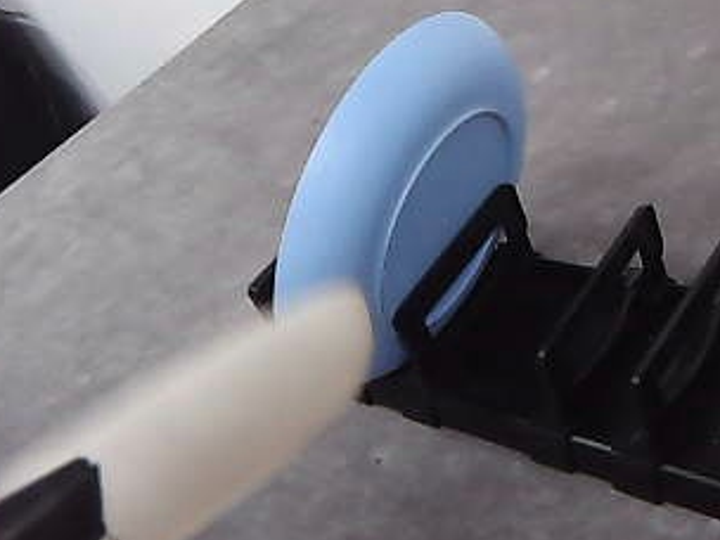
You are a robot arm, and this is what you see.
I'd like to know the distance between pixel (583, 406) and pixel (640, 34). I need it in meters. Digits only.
0.363
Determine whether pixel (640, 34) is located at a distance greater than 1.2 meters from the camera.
No
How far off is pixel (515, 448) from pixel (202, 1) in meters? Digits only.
1.019
